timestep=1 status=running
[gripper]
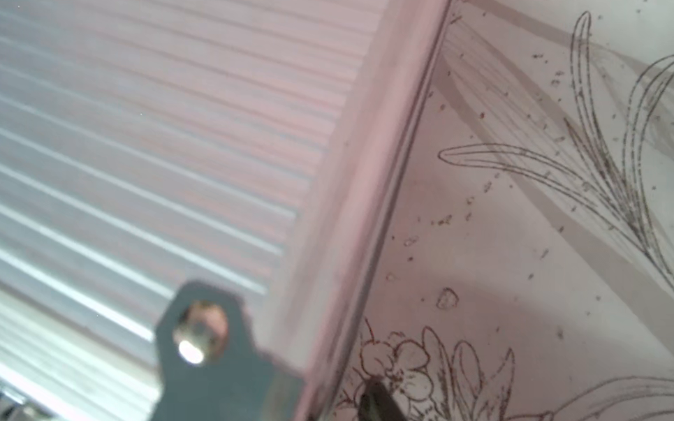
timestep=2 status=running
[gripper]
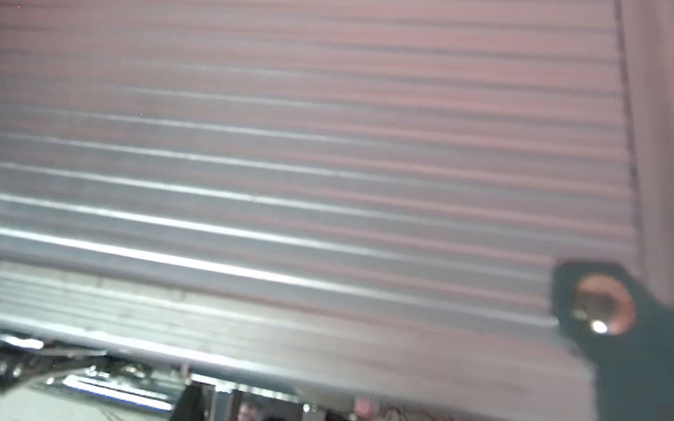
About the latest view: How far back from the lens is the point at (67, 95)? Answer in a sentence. The distance between the camera and the point at (67, 95) comes out to 75 mm.
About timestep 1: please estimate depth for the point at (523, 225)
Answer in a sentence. Looking through the camera, the point at (523, 225) is about 158 mm away.
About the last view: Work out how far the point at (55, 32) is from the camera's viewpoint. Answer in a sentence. The point at (55, 32) appears at a camera distance of 78 mm.
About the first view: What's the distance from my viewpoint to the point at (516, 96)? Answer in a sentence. The z-distance from the camera to the point at (516, 96) is 168 mm.
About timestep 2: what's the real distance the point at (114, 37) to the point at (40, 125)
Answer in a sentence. The distance of the point at (114, 37) from the point at (40, 125) is about 20 mm.
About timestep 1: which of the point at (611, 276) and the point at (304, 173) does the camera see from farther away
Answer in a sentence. Of the point at (611, 276) and the point at (304, 173), the one sitting further away is the point at (611, 276).
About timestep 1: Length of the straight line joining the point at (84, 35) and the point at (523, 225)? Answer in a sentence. Measured point to point, the point at (84, 35) and the point at (523, 225) are 134 mm apart.
